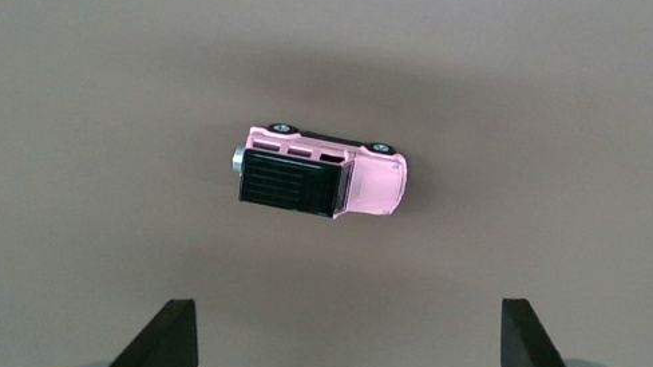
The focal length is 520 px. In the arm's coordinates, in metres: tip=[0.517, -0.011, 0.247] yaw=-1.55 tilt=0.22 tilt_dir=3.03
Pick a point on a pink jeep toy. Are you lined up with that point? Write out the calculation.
Pink jeep toy: at (324, 173)
Going straight down, the gripper lands at: (378, 95)
Offset right in the image ≈ -0.038 m
Offset up in the image ≈ -0.043 m
Image right, in the arm's axes = (cos(yaw), sin(yaw)) = (cos(-1.55), sin(-1.55)) = (0.021, -1.000)
Image up, in the arm's axes = (-sin(yaw), cos(yaw)) = (1.000, 0.021)
Move = offset right × image right + offset up × image up = -0.038 × (0.021, -1.000) + (-0.043) × (1.000, 0.021) = (-0.044, 0.037) m
New position = tip + move = (0.517, -0.011) + (-0.044, 0.037) = (0.473, 0.026) m
Length of the move = √((-0.044)² + 0.037²) = 0.057 m
Lined up (within 0.02 m)? 0.057 ≥ 0.02, so no
